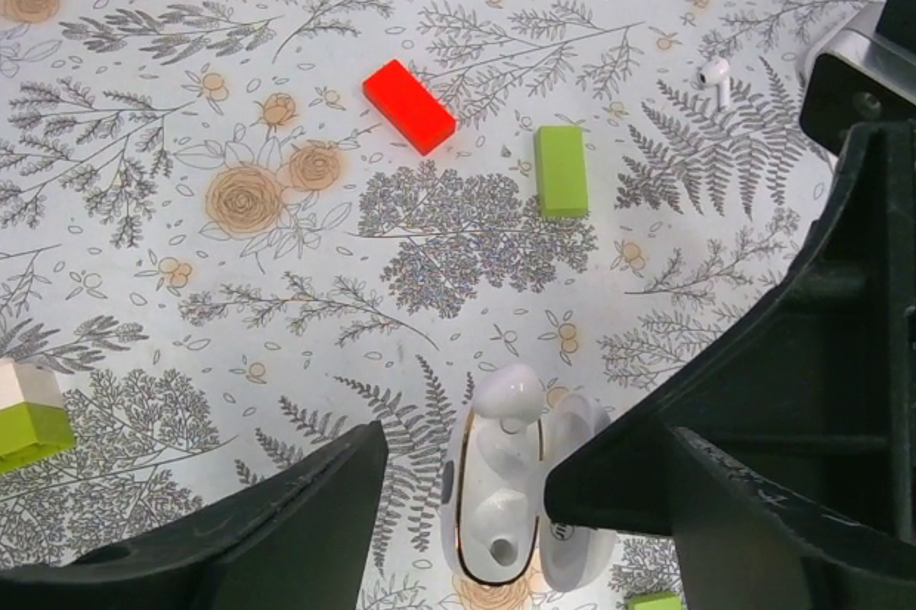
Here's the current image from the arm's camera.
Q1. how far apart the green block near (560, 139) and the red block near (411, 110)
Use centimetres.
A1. 8.4 centimetres

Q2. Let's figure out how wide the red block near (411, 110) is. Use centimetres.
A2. 2.7 centimetres

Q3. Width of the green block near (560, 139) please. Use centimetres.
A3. 2.6 centimetres

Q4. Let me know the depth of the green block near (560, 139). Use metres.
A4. 0.357 metres

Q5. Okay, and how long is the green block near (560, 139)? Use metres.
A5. 0.053 metres

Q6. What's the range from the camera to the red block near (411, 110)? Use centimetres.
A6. 34.9 centimetres

